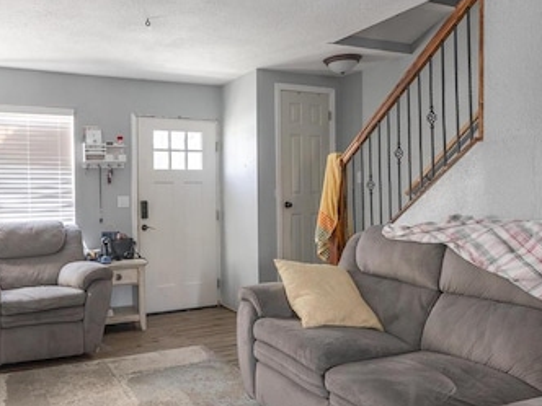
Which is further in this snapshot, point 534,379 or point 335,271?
point 335,271

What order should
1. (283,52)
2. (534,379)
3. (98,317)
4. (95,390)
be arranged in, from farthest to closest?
(283,52), (98,317), (95,390), (534,379)

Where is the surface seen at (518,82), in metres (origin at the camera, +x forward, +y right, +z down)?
(2.77, 1.23, -0.61)

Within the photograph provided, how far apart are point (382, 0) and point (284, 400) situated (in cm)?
248

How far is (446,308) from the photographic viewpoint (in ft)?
8.15

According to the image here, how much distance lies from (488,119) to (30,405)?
305 cm

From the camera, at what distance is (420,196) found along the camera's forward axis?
10.8 feet

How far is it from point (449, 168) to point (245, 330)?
155 cm

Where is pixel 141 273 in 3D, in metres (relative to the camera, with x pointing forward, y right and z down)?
(4.17, -1.18, 0.64)

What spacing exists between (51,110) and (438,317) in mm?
3652

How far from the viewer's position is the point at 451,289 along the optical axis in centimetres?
255

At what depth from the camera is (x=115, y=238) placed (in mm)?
4226

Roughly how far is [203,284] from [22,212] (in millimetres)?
2000

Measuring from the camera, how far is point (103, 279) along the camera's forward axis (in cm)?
345

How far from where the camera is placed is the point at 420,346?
8.21 feet

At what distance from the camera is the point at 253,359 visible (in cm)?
270

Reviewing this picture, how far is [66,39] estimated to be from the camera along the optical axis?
11.3 feet

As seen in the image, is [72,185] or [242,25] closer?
[242,25]

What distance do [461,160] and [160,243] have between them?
294cm

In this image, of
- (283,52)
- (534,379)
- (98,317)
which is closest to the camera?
(534,379)

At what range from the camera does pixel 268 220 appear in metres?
4.68

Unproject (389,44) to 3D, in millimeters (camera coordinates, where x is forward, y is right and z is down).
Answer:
(4564, 994, -1383)

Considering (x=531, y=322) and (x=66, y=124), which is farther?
(x=66, y=124)
